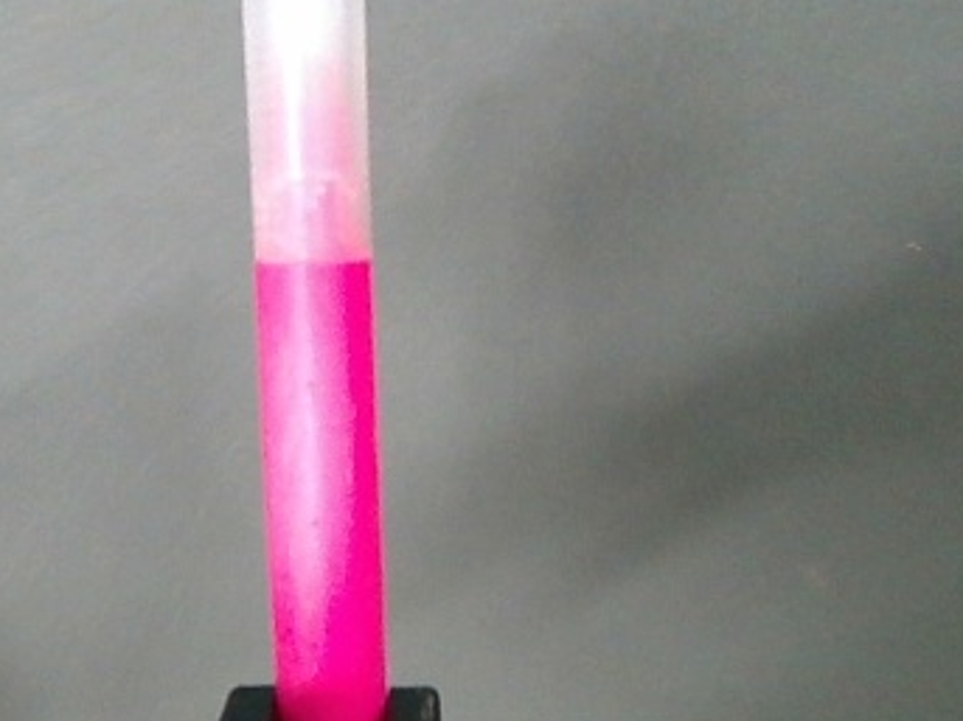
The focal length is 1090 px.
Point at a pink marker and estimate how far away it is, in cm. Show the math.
Pixel: (321, 520)
Edge pixels: (263, 463), (381, 459)
Size in the image = sqrt((381 - 263)^2 + (463 - 459)^2) = 118 px
Physical size: about 1.6 cm
Distance = focal length * physical size / size in the image = 1090 * 1.6 / 118 = 14.8 cm
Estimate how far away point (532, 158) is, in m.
0.258
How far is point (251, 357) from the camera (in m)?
0.271
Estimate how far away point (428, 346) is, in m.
0.270
